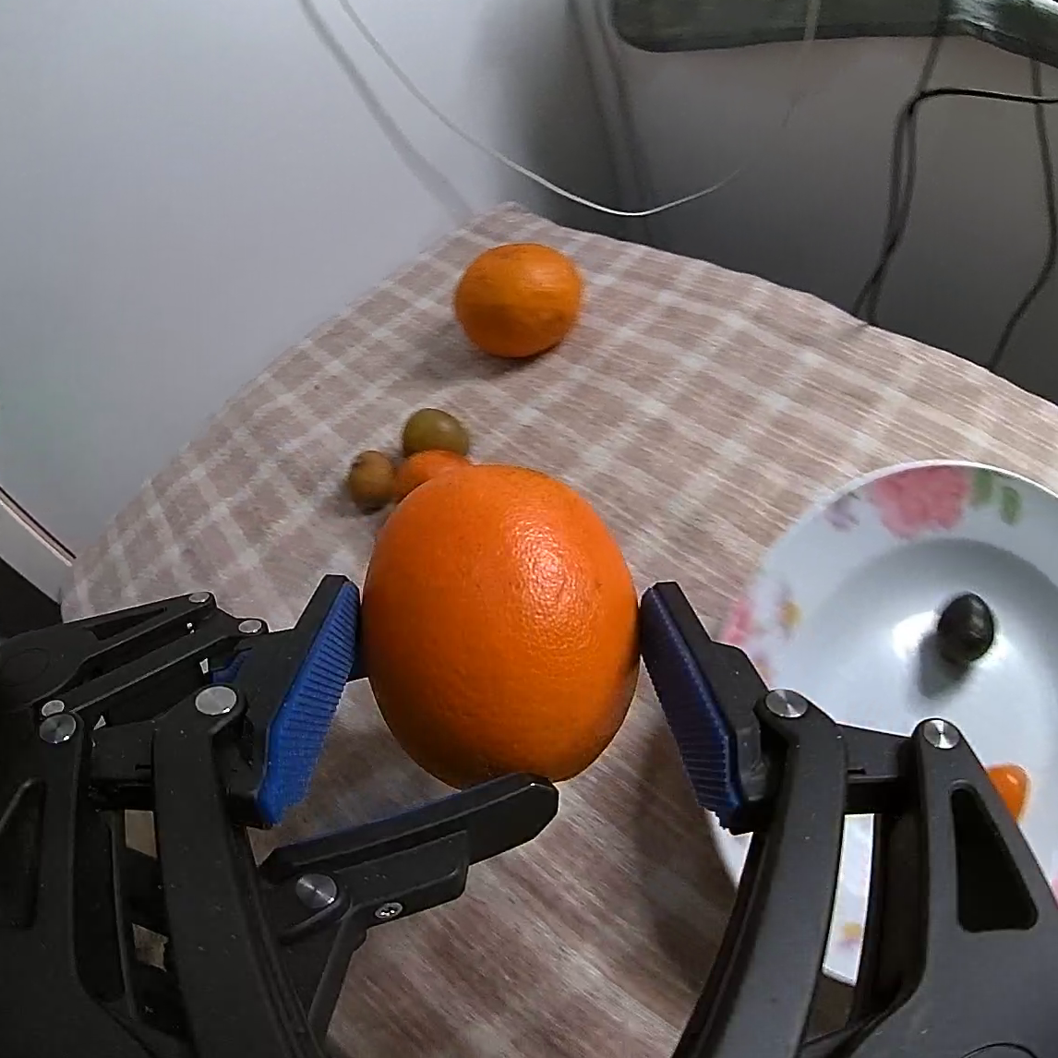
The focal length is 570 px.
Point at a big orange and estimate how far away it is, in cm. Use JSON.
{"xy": [498, 594], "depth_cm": 10.3}
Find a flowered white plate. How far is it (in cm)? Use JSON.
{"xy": [836, 619], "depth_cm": 15.9}
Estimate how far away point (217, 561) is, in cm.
27.7
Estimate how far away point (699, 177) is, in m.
0.452
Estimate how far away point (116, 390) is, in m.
0.340
